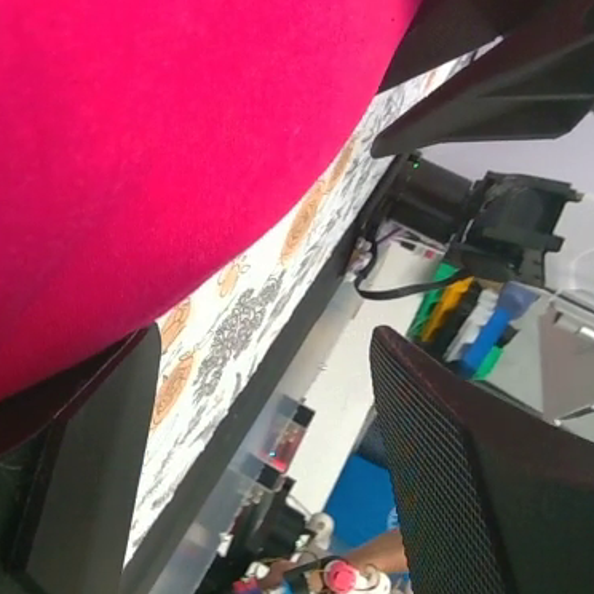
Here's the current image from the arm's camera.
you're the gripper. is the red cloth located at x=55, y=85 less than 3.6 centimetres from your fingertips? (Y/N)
N
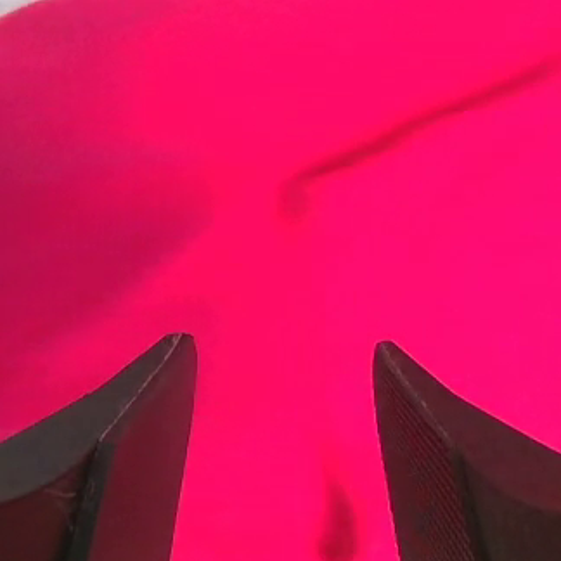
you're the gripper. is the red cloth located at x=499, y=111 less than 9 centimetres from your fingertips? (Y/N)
N
